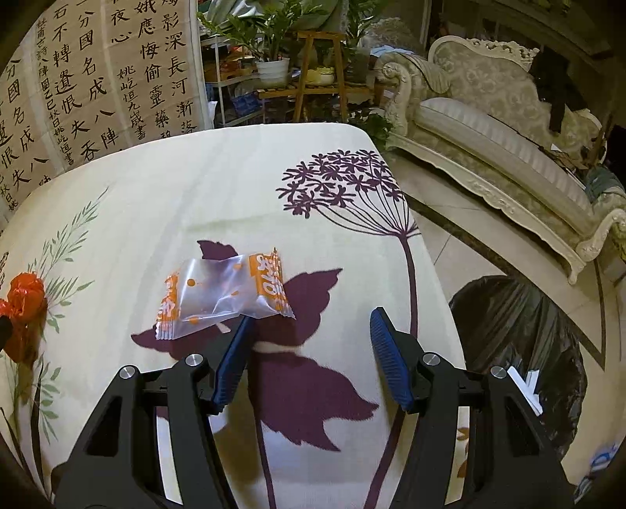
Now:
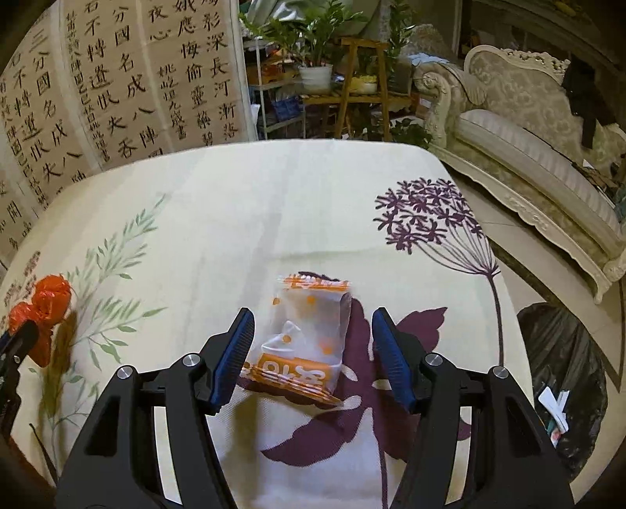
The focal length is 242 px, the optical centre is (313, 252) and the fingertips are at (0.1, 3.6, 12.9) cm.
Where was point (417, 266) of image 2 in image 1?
[313, 229]
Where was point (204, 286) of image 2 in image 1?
[123, 260]
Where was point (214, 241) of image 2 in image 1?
[138, 221]
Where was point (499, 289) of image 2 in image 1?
[415, 251]
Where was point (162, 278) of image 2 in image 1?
[94, 258]
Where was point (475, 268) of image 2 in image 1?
[385, 229]
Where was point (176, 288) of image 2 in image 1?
[103, 265]
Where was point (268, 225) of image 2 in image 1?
[185, 202]
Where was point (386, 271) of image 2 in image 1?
[279, 235]
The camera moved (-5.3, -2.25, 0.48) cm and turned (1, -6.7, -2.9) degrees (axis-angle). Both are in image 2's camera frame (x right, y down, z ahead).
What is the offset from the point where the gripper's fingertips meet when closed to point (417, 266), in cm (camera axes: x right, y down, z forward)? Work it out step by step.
Match in image 1: (313, 229)
Lens distortion: too large to triangulate
Depth ≈ 16.1 cm
Right of the camera ≈ 7.4 cm
Down from the camera ≈ 1.0 cm
Offset = (right, down, depth) − fingertips = (7.4, 1.0, 16.1) − (0.1, 3.6, 12.9) = (7.3, -2.6, 3.2) cm
Between the fingers? no
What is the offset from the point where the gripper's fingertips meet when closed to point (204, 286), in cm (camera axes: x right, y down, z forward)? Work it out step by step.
Match in image 1: (123, 260)
Lens distortion: too large to triangulate
Depth ≈ 15.8 cm
Right of the camera ≈ -7.8 cm
Down from the camera ≈ 2.3 cm
Offset = (right, down, depth) − fingertips = (-7.8, 2.3, 15.8) − (0.1, 3.6, 12.9) = (-7.9, -1.3, 2.9) cm
Between the fingers? no
